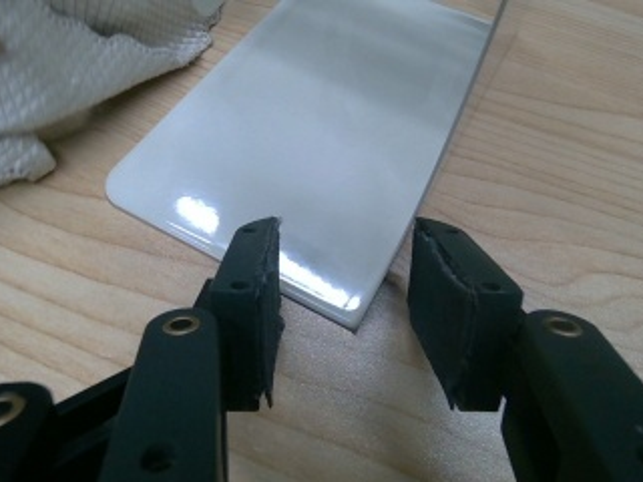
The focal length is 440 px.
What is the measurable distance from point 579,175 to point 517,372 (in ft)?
0.30

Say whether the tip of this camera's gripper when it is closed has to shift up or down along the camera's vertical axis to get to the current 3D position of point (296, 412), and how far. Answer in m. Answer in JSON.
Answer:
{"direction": "down", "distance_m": 0.032}

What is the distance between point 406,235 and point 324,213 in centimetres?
2.4

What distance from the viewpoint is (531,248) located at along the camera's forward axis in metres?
0.12

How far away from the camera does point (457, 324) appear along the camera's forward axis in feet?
0.24

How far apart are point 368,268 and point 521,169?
0.195 feet

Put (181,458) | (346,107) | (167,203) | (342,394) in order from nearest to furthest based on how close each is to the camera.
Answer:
(181,458), (342,394), (167,203), (346,107)

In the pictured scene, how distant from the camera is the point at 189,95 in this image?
0.15 metres

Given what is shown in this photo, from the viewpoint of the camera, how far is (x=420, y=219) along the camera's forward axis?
0.09 m

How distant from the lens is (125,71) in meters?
0.13

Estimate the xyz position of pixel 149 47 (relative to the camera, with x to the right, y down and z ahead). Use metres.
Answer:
(-0.057, -0.064, 0.143)

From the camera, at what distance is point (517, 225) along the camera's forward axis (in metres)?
0.12

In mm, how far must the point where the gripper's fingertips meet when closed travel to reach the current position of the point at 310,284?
10

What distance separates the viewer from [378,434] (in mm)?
96

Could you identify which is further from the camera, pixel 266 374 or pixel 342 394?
pixel 342 394

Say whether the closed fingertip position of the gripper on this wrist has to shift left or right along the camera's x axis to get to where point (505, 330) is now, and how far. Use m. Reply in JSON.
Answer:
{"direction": "right", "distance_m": 0.022}

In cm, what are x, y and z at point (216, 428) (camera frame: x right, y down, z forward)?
(-1.2, 2.1, 4.8)

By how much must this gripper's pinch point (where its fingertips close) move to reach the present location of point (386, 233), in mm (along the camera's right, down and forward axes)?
(12, -8, 8)

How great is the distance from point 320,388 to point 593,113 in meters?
0.13

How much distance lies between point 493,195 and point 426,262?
2.17 inches

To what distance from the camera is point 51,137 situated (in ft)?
0.45

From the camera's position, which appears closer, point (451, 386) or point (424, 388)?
point (451, 386)

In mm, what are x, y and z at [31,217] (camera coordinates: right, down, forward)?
(-83, -7, 121)

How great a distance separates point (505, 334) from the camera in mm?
68

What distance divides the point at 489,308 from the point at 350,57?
0.393 ft

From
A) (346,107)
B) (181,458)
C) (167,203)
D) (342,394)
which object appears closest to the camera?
(181,458)

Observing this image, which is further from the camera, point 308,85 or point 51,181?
point 308,85
